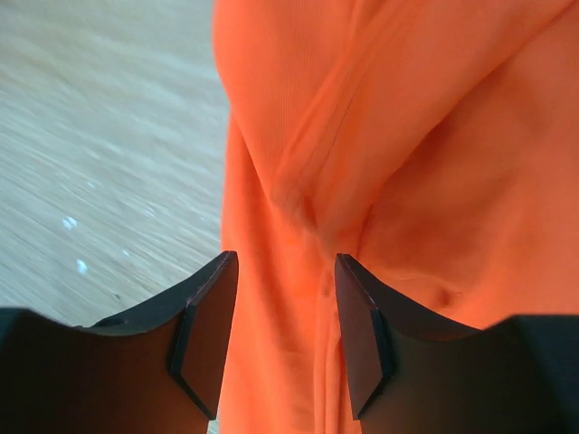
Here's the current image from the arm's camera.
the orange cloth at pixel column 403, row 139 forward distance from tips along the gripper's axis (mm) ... 35
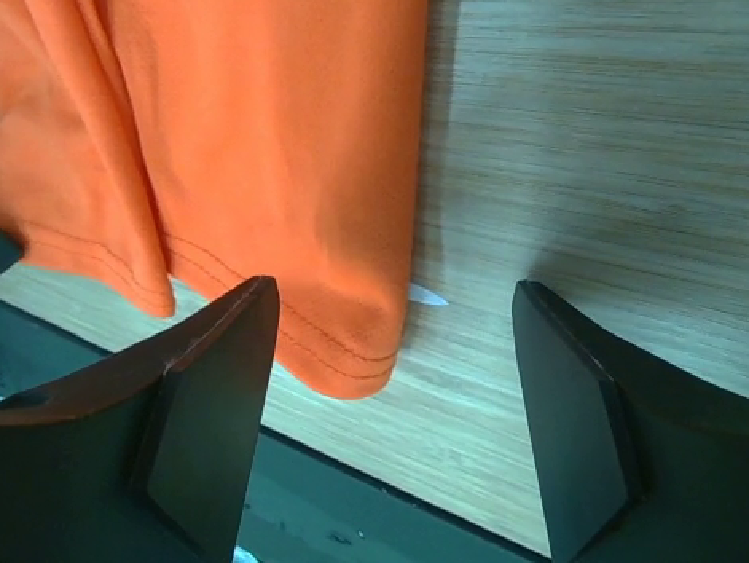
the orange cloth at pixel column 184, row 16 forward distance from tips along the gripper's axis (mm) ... 57
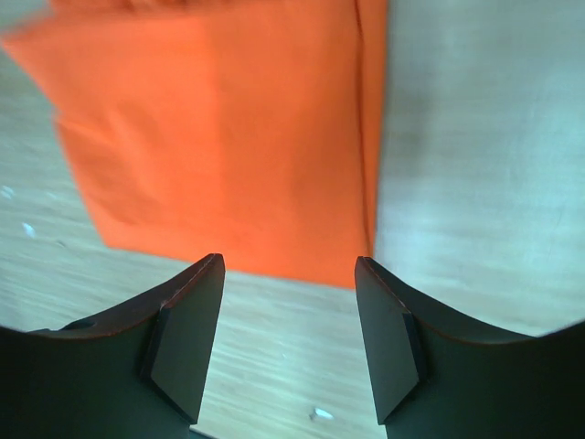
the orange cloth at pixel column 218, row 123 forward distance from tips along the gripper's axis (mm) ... 93
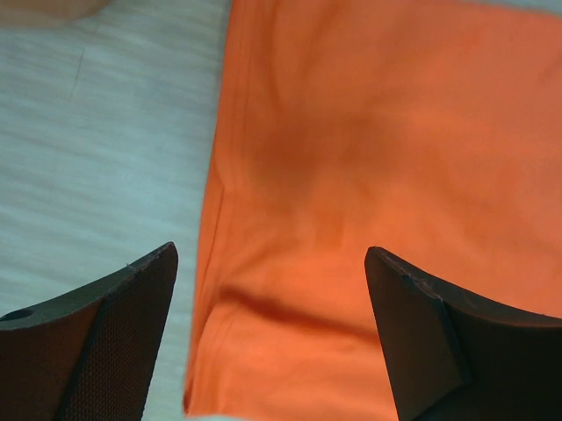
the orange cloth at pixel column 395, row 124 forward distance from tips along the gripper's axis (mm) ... 95
